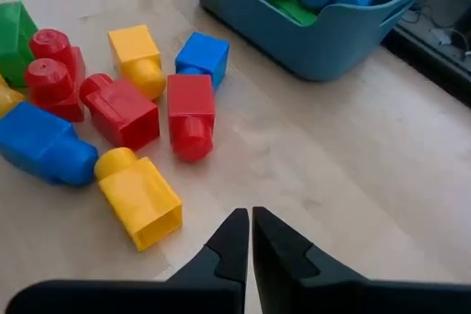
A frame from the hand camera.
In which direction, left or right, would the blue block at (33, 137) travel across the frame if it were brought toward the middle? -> Right
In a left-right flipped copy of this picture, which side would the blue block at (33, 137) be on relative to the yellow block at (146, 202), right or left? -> Right
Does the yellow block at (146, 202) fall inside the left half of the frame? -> Yes
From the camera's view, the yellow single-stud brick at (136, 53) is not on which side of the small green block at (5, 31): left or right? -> Left
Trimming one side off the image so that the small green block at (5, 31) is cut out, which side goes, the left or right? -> Left
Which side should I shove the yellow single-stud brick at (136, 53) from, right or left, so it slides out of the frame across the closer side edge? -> Right
